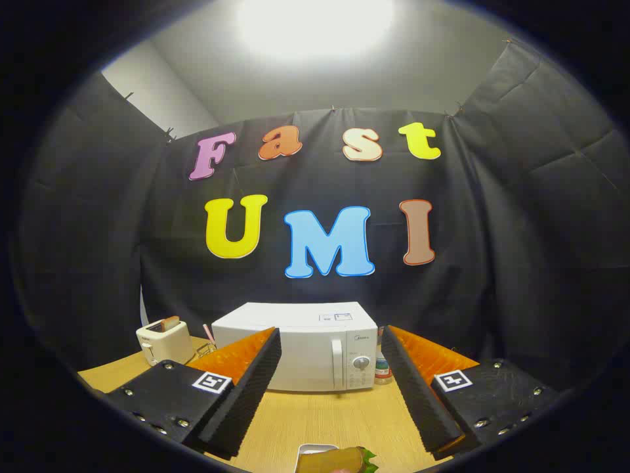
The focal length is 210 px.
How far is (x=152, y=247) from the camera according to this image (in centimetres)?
91.7

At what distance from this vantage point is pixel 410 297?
76.3cm

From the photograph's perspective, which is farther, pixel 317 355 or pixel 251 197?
pixel 251 197

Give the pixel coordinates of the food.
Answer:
(339, 460)

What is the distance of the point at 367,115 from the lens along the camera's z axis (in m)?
0.990

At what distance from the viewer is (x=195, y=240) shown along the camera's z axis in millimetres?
910

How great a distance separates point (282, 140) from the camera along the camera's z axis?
3.278 ft

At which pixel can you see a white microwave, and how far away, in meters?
(302, 351), 0.420 meters

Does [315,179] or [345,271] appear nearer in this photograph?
[345,271]

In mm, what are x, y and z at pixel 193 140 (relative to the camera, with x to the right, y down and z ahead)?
(-781, -691, 1069)

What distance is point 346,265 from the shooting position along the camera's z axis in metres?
0.810

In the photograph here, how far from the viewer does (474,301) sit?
0.678 meters

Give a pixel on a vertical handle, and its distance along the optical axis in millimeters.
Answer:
[337, 363], 407 millimeters

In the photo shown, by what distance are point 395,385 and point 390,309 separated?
0.381 meters

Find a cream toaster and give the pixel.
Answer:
(164,340)

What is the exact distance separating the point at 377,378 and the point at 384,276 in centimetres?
45.4

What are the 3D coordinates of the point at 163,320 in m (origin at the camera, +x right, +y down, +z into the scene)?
(-0.525, 0.311, 0.538)

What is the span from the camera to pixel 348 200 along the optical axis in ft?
2.852

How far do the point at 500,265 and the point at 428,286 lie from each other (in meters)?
0.331

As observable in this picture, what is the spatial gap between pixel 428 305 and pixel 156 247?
134.2 cm

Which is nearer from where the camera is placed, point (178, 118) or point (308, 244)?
point (308, 244)

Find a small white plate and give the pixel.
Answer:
(310, 450)

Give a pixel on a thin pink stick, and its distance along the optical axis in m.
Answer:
[207,332], 0.639 m
